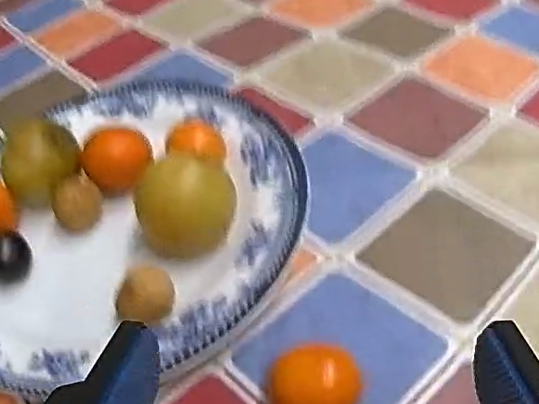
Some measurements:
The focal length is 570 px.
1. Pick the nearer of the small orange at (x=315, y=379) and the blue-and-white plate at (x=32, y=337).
the small orange
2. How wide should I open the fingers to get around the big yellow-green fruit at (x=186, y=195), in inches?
1.8 inches
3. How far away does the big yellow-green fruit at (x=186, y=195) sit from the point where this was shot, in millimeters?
250 millimeters
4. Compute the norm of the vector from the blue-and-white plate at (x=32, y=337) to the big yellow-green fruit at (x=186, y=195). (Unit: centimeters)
10.1 centimeters
